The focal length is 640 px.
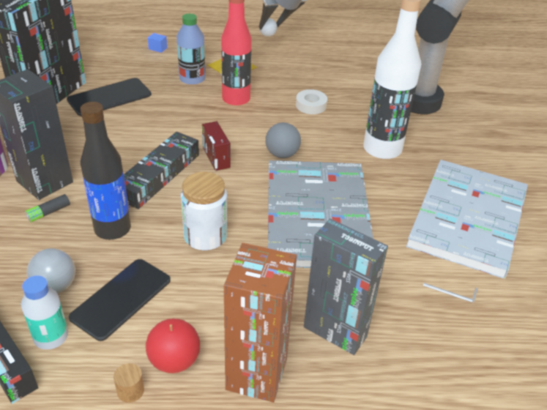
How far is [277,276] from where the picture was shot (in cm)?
70.8

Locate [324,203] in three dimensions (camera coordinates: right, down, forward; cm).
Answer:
(8.6, -0.3, 109.3)

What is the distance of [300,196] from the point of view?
1.10 m

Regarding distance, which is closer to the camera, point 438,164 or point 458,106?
point 438,164

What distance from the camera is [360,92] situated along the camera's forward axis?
1.40 metres

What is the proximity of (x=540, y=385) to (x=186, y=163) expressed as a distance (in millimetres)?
684

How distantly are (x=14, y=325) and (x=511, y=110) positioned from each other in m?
1.06

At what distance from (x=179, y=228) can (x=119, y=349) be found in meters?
0.25

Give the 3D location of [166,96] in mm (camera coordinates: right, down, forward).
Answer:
(-225, -229, 1352)

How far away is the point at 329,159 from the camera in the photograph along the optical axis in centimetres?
121.4

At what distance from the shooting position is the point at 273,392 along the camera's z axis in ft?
2.65

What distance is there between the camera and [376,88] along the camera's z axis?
114.6 centimetres

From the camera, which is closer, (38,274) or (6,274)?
(38,274)

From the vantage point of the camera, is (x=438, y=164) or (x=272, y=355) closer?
(x=272, y=355)

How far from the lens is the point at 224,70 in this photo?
4.251ft

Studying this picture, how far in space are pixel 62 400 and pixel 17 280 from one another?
0.748ft

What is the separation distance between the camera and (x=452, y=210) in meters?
1.09
